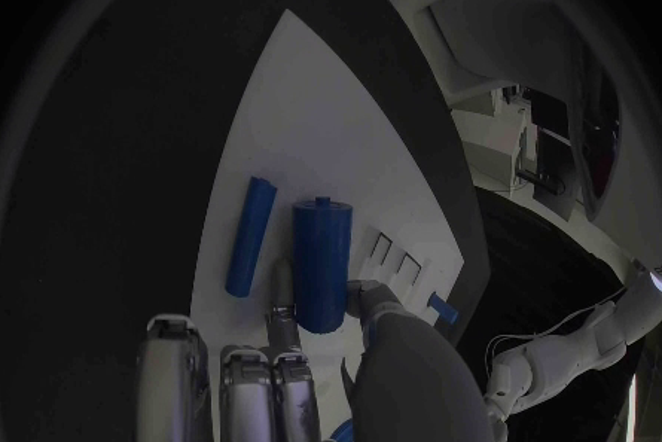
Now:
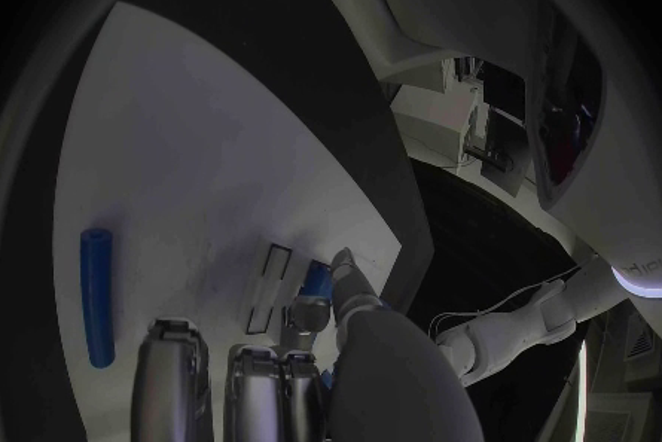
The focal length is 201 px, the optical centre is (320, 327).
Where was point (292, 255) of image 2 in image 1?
[392, 246]
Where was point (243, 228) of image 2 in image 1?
[357, 215]
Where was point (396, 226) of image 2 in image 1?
[460, 241]
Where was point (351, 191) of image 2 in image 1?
[430, 202]
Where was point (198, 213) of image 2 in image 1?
[329, 193]
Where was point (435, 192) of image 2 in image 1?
[489, 217]
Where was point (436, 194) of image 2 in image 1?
[490, 219]
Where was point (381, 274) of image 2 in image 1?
[446, 286]
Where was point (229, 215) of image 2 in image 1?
[350, 201]
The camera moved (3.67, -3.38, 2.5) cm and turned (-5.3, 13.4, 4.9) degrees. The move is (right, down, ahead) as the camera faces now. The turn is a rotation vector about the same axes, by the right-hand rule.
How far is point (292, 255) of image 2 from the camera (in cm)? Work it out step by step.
Same point in image 1: (392, 246)
Lens distortion: too large to triangulate
Estimated depth: about 14.0 cm
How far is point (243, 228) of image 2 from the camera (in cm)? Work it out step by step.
Same point in image 1: (357, 215)
Lens distortion: too large to triangulate
Estimated depth: about 11.5 cm
